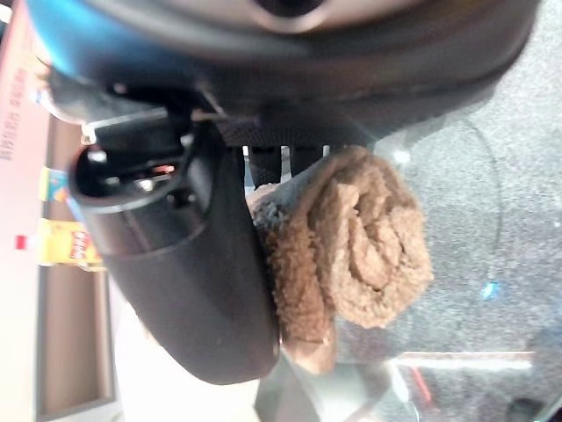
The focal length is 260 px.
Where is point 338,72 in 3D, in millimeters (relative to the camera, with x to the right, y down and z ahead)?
(11, -26, 48)

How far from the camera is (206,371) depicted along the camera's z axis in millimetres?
85

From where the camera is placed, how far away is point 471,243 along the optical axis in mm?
487

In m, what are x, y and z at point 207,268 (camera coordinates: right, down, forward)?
(-0.017, 0.012, 0.064)

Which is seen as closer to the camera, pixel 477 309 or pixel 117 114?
pixel 117 114

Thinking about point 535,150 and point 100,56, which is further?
point 535,150

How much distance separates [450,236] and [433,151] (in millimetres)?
171

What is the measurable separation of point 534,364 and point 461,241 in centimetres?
21.6

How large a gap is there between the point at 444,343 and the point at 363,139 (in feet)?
1.95

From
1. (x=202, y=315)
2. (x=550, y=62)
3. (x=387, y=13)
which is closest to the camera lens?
(x=387, y=13)

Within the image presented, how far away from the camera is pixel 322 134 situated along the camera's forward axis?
69 millimetres

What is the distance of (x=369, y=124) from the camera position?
6.4 centimetres

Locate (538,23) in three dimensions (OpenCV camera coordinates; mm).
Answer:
(432, -325, 430)

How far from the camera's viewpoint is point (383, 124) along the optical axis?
64 millimetres

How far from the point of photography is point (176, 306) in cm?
6.7

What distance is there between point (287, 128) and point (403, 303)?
0.06 m

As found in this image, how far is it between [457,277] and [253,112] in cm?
57.6

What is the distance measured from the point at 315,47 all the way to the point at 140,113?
0.116 feet

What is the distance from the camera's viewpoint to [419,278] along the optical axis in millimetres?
81

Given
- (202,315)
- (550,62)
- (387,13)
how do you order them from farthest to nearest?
(550,62)
(202,315)
(387,13)

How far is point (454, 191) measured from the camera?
1.677ft

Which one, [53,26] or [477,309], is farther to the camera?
[477,309]

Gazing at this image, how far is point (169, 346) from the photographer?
0.252 feet
